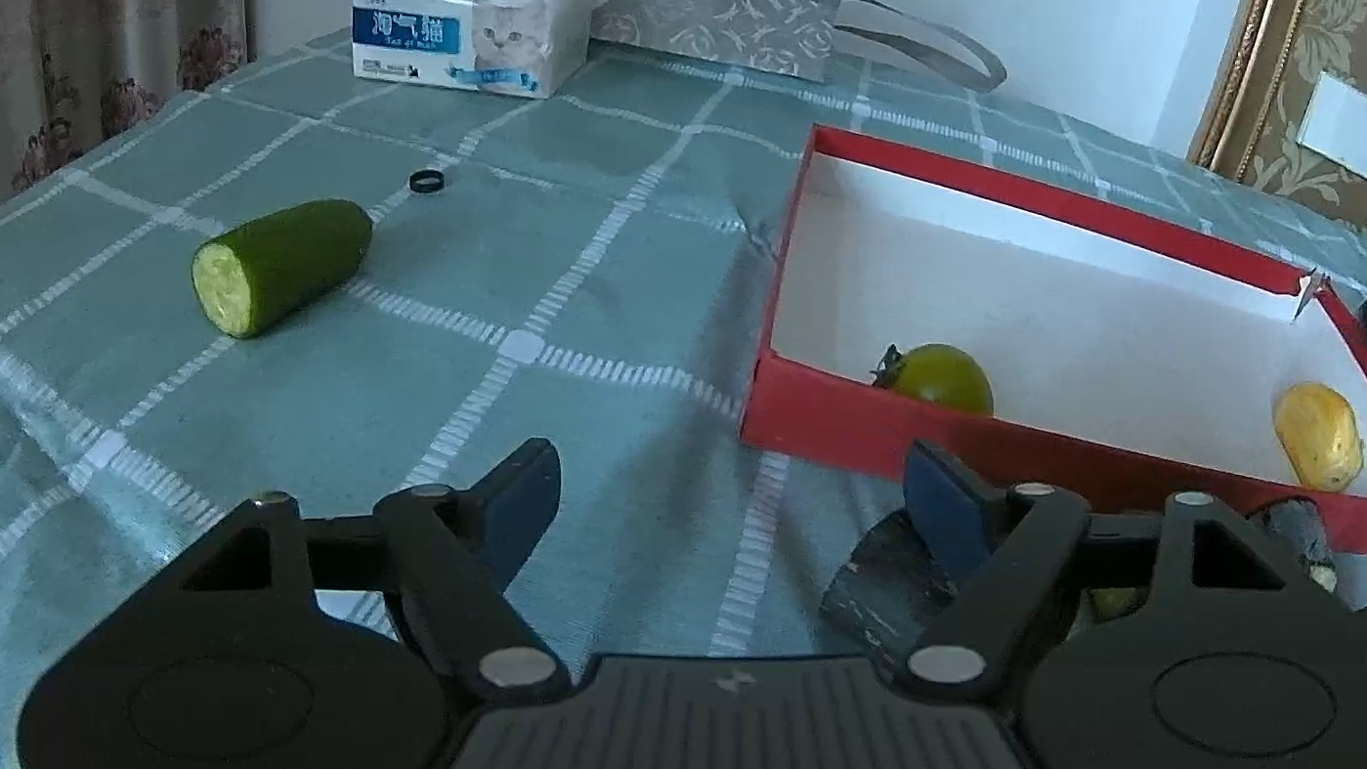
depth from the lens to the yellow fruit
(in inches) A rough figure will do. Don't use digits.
Nine inches.
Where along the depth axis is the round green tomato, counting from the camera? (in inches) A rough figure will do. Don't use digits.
Eight inches.
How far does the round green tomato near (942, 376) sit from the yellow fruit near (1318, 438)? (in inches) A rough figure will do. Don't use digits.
Eight inches.
